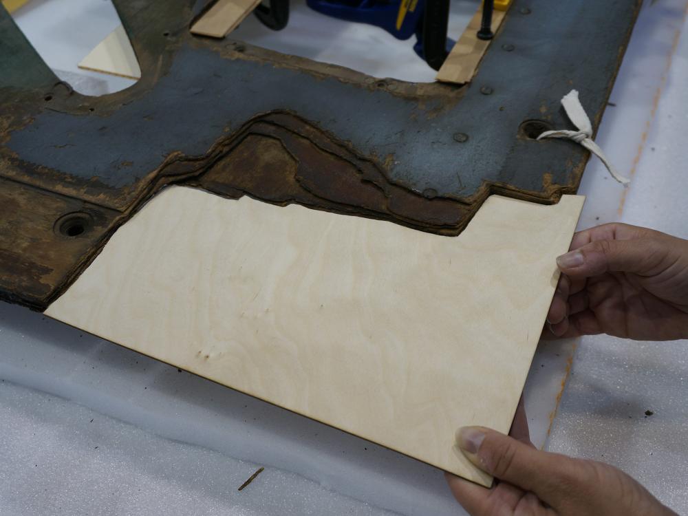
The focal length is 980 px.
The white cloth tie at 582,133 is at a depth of 63.9 centimeters.
